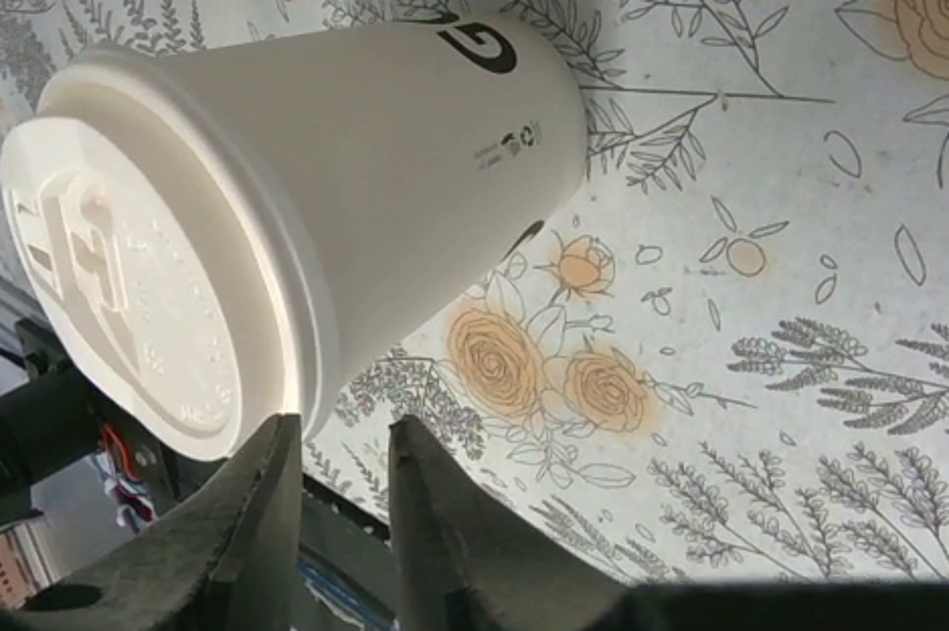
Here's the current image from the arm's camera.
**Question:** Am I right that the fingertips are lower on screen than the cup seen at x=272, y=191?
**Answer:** Yes.

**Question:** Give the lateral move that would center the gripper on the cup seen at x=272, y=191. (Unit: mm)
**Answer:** Left 12mm.

